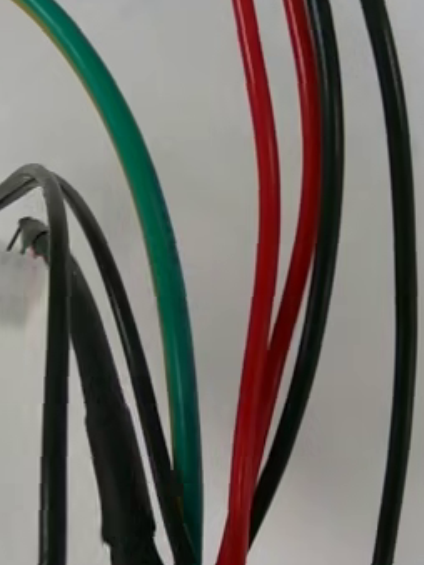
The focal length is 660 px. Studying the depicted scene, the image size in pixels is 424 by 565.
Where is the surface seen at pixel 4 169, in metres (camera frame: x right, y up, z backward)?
(-0.078, 0.042, -0.254)

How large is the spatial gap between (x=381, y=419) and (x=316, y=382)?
2.3cm

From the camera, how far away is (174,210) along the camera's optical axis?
232mm

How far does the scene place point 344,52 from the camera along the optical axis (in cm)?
22.6

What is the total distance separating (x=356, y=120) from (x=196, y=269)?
0.237 feet

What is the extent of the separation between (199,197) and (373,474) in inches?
4.29

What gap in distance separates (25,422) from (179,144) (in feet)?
0.371

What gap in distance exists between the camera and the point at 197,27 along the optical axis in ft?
0.795

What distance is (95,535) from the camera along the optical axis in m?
0.218

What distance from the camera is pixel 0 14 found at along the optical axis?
267 millimetres

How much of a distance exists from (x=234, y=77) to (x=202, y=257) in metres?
0.064

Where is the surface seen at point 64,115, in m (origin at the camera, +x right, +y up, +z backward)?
(-0.055, 0.061, -0.251)

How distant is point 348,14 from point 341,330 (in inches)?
4.23

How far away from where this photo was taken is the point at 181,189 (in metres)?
0.233

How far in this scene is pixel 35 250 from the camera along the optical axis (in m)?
0.234

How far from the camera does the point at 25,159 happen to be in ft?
0.828

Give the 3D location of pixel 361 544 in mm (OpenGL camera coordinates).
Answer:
(46, -81, -193)

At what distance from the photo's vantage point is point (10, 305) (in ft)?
0.797
